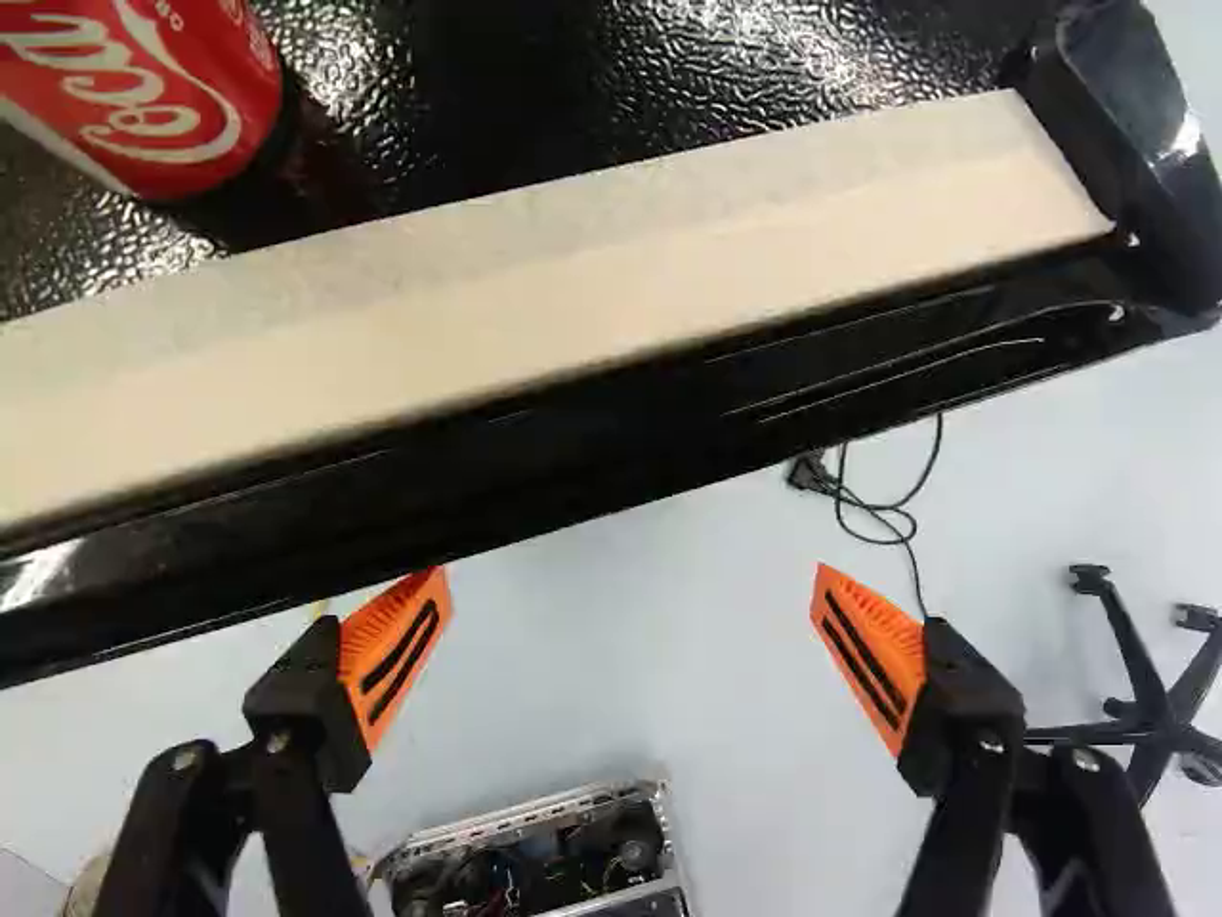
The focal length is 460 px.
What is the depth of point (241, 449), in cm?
11.6
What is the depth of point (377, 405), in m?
0.119
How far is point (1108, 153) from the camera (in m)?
0.130
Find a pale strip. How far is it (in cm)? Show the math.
Pixel: (340, 333)
Endpoints: (507, 194), (555, 377)
Size in the image = √((555 - 507)² + (377 - 194)²) = 189 px
Physical size ≈ 5.1 cm
Depth = focal length · physical size / size in the image = 460 · 5.1 / 189 = 12.4 cm
